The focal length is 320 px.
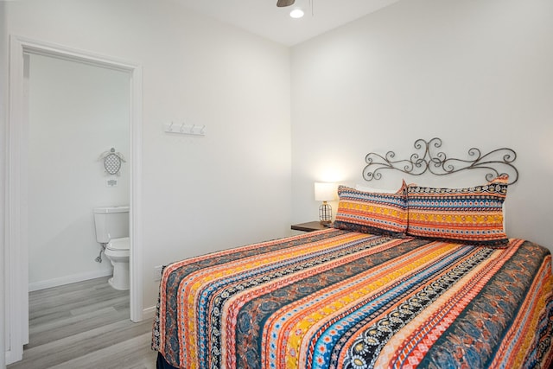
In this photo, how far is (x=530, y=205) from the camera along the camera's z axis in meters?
2.25

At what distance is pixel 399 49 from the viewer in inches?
116

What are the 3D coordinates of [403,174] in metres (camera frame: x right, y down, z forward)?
(1.18, -0.09, 2.92)

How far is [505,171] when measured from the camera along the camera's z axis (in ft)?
7.70

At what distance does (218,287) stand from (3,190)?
147 centimetres

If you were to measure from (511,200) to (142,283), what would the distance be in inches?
117

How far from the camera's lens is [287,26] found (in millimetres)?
3332

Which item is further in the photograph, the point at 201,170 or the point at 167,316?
the point at 201,170

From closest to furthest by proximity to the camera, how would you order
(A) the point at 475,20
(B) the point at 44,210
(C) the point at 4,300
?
(C) the point at 4,300
(A) the point at 475,20
(B) the point at 44,210

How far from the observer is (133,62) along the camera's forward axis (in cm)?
258

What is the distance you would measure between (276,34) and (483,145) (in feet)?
7.76

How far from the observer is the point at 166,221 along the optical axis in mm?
2795

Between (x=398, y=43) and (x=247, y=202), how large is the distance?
2.17m

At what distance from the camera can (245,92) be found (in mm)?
3438

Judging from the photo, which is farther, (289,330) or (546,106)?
(546,106)

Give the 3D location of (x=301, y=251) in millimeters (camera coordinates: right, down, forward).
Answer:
(153, 419, 1965)

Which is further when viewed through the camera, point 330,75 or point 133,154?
point 330,75

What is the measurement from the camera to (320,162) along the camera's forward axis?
11.9 ft

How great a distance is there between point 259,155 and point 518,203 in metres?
2.39

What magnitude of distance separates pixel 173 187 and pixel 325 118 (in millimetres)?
1822

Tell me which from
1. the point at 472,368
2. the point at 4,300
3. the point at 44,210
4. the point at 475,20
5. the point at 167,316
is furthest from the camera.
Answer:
the point at 44,210

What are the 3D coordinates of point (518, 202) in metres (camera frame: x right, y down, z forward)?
(1.77, 0.13, 2.31)

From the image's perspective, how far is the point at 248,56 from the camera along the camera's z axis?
3457 mm
